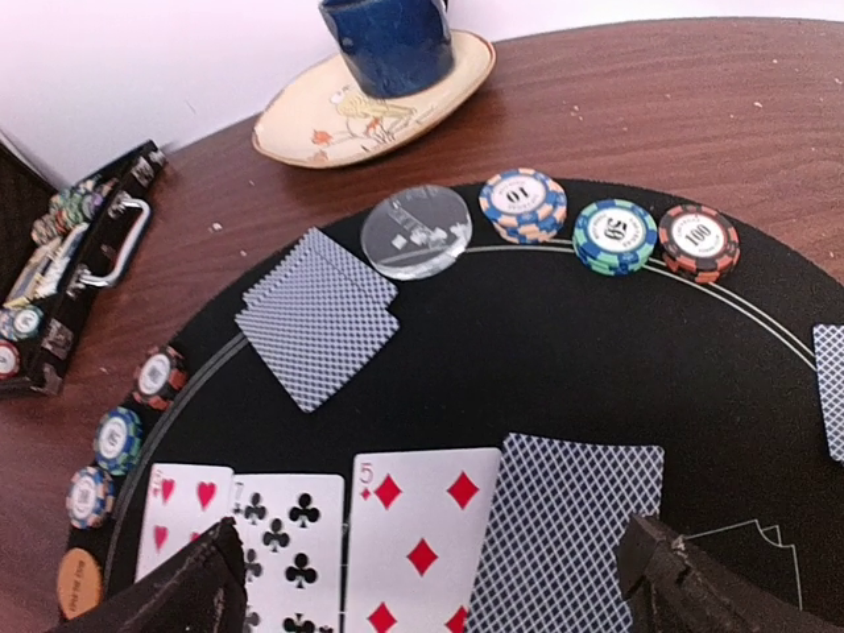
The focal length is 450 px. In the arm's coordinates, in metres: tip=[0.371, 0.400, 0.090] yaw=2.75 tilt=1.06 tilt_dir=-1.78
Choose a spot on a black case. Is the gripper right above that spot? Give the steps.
Black case: at (112, 236)
Where the gripper would land: (492, 563)
Offset right in the image ≈ -0.332 m
Offset up in the image ≈ 0.258 m
Image right, in the arm's axes = (cos(yaw), sin(yaw)) = (cos(2.75), sin(2.75)) = (-0.924, 0.382)
Image up, in the arm's axes = (-sin(yaw), cos(yaw)) = (-0.382, -0.924)
Move = offset right × image right + offset up × image up = -0.332 × (-0.924, 0.382) + 0.258 × (-0.382, -0.924) = (0.208, -0.365) m
Target = tip + move = (0.371, 0.400) + (0.208, -0.365) = (0.579, 0.035) m
Distance to move = √(0.208² + (-0.365)²) = 0.420 m
Lined up (within 0.02 m)? 0.420 ≥ 0.02, so no
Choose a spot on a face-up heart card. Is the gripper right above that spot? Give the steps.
Face-up heart card: at (186, 493)
Where the gripper would land: (492, 563)
Offset right in the image ≈ -0.152 m
Offset up in the image ≈ 0.028 m
Image right, in the arm's axes = (cos(yaw), sin(yaw)) = (cos(2.75), sin(2.75)) = (-0.924, 0.382)
Image up, in the arm's axes = (-sin(yaw), cos(yaw)) = (-0.382, -0.924)
Move = offset right × image right + offset up × image up = -0.152 × (-0.924, 0.382) + 0.028 × (-0.382, -0.924) = (0.130, -0.084) m
Target = tip + move = (0.371, 0.400) + (0.130, -0.084) = (0.501, 0.316) m
Distance to move = √(0.130² + (-0.084)²) = 0.155 m
Lined up (within 0.02 m)? 0.155 ≥ 0.02, so no
